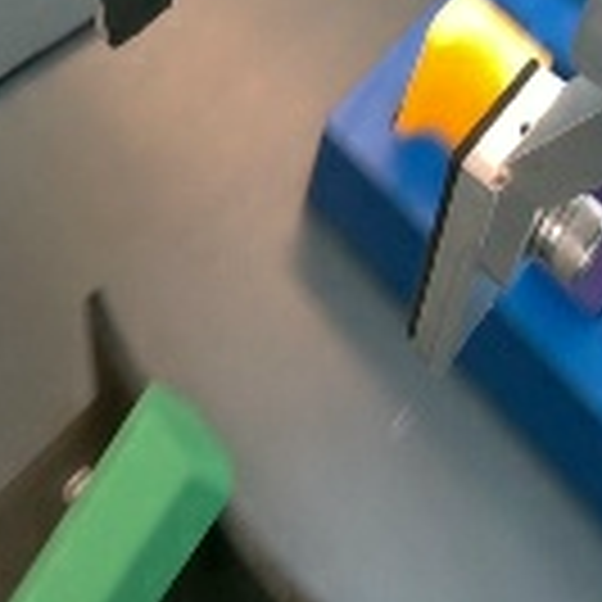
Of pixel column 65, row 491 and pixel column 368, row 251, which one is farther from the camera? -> pixel column 368, row 251
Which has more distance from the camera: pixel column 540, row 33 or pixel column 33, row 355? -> pixel column 540, row 33
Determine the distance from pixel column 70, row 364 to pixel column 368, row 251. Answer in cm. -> 15.6
